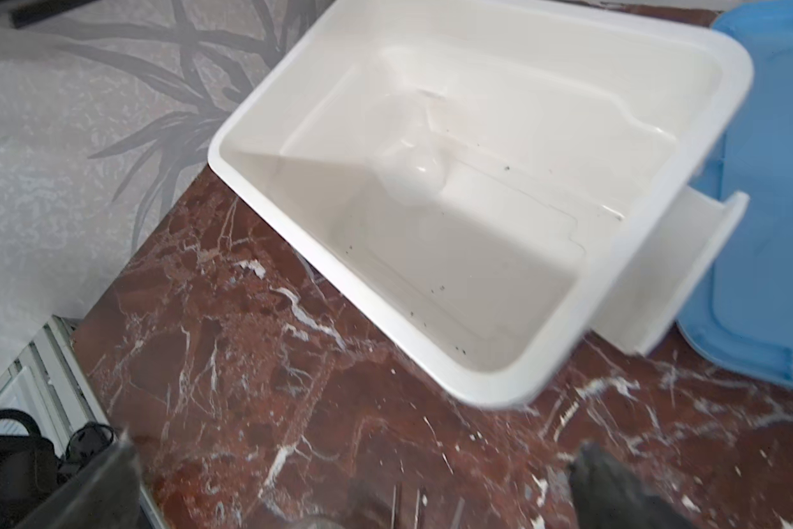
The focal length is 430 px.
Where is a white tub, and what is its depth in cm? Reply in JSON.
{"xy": [469, 143], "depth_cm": 48.2}
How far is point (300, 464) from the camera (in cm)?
39.8
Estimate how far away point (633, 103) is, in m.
0.292
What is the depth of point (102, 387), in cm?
55.0
